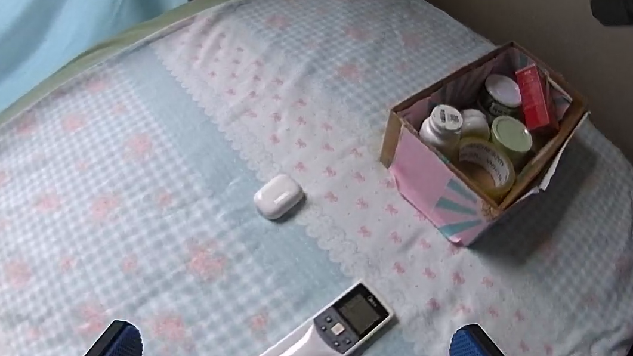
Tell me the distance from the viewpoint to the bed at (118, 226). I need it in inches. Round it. The depth is 18 in.
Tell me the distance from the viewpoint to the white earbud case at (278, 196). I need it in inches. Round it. The depth is 18 in.
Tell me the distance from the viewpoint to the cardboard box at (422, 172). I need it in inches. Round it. The depth is 16 in.
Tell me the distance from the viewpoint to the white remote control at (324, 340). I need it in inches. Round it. The depth is 15 in.
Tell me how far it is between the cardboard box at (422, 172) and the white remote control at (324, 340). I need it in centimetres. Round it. ~22 cm
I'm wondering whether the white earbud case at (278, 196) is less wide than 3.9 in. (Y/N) Y
